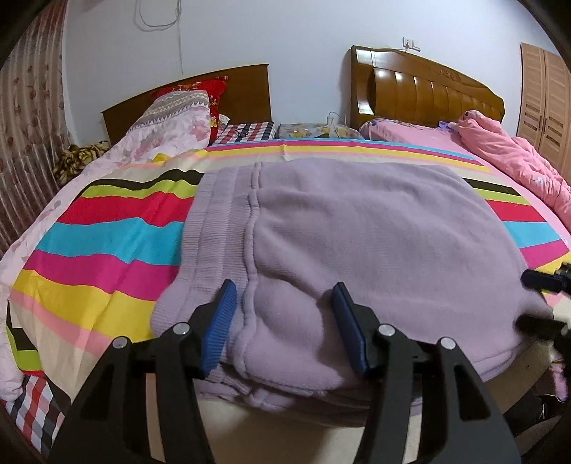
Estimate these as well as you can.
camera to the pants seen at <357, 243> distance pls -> 5.5 inches
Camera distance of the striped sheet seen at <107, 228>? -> 8.5 inches
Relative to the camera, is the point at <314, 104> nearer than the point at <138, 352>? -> no
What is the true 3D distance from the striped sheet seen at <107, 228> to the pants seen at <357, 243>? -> 11.3 inches
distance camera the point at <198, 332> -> 3.1 inches
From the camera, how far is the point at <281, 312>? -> 4.2 inches
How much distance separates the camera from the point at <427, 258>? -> 5.2 inches
